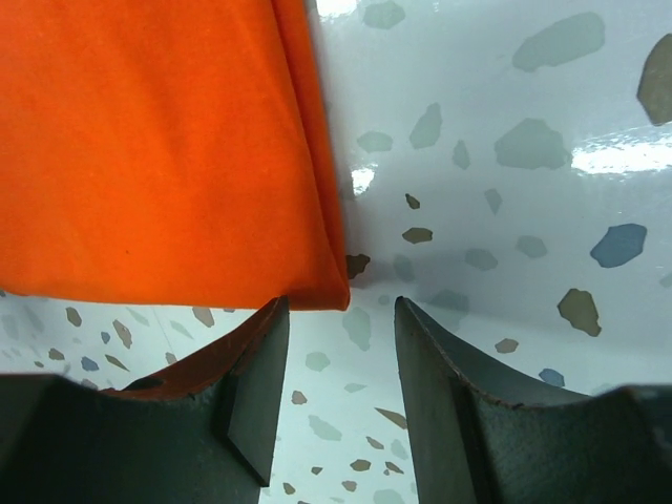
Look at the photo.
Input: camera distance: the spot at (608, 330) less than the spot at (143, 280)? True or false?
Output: True
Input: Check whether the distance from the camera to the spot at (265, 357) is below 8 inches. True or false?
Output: True
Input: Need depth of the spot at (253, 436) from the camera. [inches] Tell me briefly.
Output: 3.6 inches.
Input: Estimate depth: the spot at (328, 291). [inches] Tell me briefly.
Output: Estimated at 5.8 inches.
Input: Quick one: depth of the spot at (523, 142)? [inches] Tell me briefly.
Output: Roughly 4.6 inches from the viewpoint.
